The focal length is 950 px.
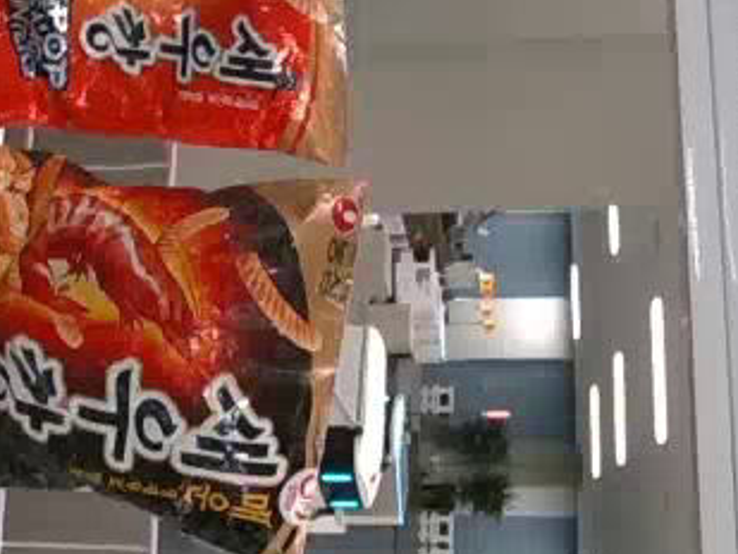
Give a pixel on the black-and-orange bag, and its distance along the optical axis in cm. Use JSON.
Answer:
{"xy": [108, 342], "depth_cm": 36.8}

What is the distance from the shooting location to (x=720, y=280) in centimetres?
42.3

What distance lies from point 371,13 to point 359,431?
90.12 inches

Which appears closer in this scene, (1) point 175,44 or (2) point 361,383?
(1) point 175,44

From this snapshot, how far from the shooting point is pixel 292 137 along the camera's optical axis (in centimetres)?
45.2

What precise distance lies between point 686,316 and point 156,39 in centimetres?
27.0

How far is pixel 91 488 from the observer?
0.38 metres

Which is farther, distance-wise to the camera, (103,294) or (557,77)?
(557,77)

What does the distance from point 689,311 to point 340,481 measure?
131.04 inches

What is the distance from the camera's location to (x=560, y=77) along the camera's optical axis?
172.3 centimetres

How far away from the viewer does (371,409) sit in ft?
12.47

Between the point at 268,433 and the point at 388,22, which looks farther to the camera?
the point at 388,22

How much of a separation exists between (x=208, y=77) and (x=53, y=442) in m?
0.18

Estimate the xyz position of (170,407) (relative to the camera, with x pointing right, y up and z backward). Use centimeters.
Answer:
(-7.8, -5.2, -36.6)

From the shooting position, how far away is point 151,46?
440mm

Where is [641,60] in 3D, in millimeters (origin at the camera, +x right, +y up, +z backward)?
(463, 366, -1660)

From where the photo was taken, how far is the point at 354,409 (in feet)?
12.29

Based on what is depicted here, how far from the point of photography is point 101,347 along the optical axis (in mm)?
368
